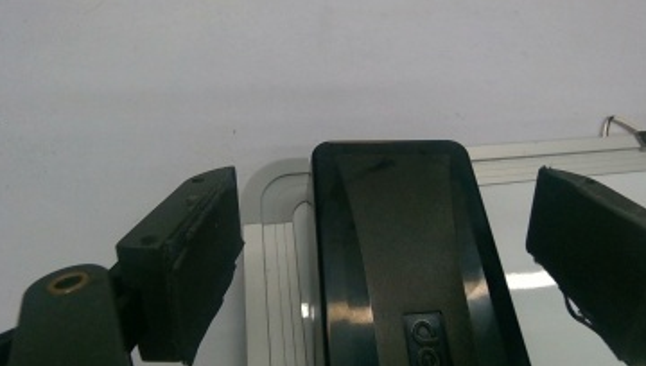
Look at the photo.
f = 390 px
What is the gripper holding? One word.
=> Nothing
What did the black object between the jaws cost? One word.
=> Unknown
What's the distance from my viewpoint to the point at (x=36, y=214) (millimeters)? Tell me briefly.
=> It's roughly 144mm from the lens.
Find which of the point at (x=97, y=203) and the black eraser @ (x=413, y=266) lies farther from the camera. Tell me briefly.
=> The point at (x=97, y=203), by depth.
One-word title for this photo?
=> Whiteboard
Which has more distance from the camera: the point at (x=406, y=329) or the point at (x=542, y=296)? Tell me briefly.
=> The point at (x=542, y=296) is deeper.
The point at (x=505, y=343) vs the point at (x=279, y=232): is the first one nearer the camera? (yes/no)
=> Yes.
